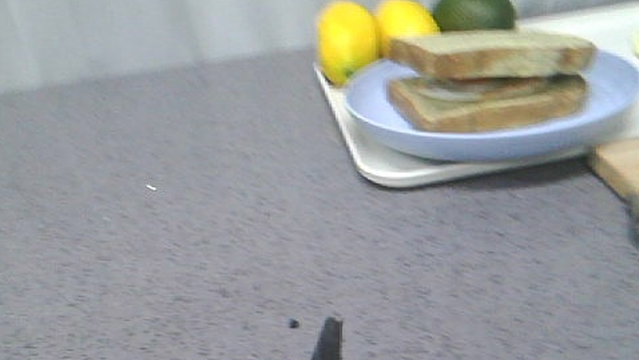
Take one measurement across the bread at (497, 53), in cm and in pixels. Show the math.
Physical size ≈ 15.5 cm
Edge pixels: (389, 56), (594, 51)
Size in pixels = √((594 − 389)² + (56 − 51)²) = 205 px
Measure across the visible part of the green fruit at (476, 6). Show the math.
Physical size ≈ 7.2 cm
Edge pixels: (434, 8), (512, 5)
Size in pixels = √((512 − 434)² + (8 − 5)²) = 78 px
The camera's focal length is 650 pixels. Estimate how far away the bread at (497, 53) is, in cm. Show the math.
Depth = focal length × physical size ÷ size in pixels = 650 × 15.5 ÷ 205 = 49.1 cm
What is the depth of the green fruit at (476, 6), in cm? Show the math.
Depth = focal length × physical size ÷ size in pixels = 650 × 7.2 ÷ 78 = 60.0 cm
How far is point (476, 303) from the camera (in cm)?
36.8
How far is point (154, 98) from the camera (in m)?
0.69
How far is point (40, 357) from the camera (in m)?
0.37
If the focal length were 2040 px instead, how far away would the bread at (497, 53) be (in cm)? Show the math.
Depth = focal length × physical size ÷ size in pixels = 2040 × 15.5 ÷ 205 = 154.2 cm
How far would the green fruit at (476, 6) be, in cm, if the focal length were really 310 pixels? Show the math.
Depth = focal length × physical size ÷ size in pixels = 310 × 7.2 ÷ 78 = 28.6 cm
